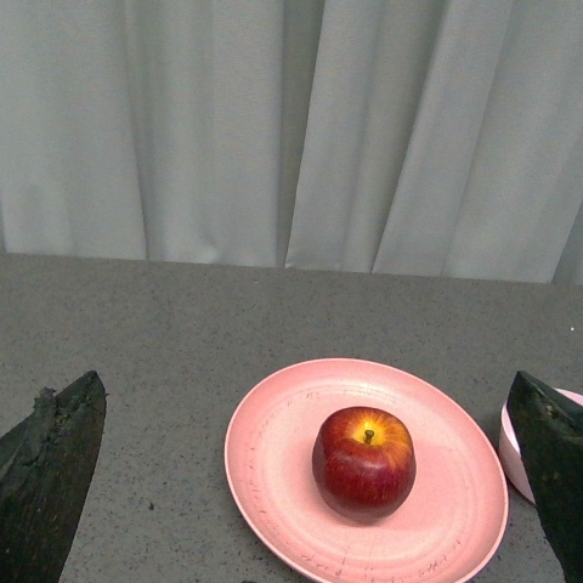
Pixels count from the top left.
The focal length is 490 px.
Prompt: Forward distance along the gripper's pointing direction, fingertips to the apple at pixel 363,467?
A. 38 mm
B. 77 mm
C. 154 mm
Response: C

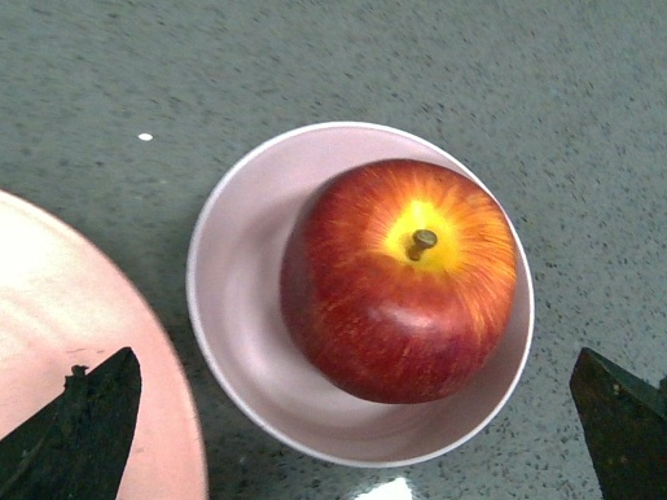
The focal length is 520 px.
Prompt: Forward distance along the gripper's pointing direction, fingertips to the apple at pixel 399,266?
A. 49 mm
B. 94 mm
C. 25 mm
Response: A

